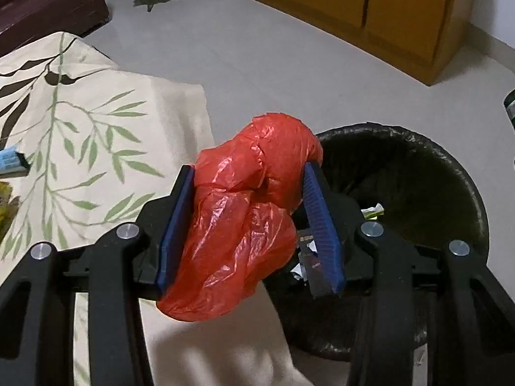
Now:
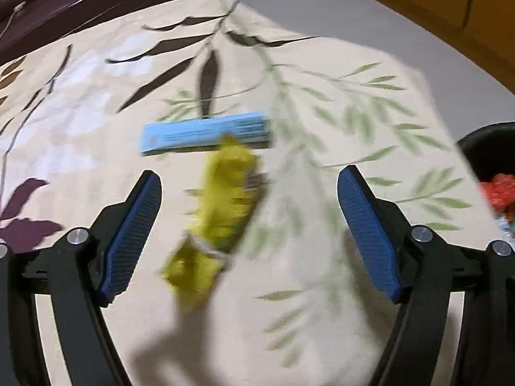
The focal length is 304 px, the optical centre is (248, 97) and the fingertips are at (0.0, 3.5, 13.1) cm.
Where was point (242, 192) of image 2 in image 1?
out of view
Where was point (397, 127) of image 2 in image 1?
[117, 154]
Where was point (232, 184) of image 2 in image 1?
out of view
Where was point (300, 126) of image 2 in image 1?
[47, 157]
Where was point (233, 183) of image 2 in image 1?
out of view
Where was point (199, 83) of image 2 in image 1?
[6, 123]
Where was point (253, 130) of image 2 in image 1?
[13, 161]
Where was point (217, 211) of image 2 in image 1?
out of view
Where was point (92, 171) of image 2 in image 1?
out of view
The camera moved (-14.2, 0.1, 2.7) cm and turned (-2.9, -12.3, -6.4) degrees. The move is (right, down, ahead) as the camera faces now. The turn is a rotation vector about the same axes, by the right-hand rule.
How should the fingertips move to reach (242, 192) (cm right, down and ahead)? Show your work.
In image 1: out of view, so can't triangulate
Depth ≈ 14.5 cm
Right of the camera ≈ -0.3 cm
Down from the camera ≈ 4.7 cm
Offset = (right, down, depth) − fingertips = (-0.3, 4.7, 14.5) − (0.0, 3.5, 13.1) = (-0.3, 1.2, 1.4) cm
Is that point where the fingertips would close? maybe
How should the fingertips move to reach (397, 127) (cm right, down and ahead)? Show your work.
In image 1: (117, 154)
Lens distortion: too large to triangulate
Depth ≈ 17.4 cm
Right of the camera ≈ 9.3 cm
Down from the camera ≈ 1.9 cm
Offset = (right, down, depth) − fingertips = (9.3, 1.9, 17.4) − (0.0, 3.5, 13.1) = (9.3, -1.6, 4.3) cm
Is that point where the fingertips would close? no
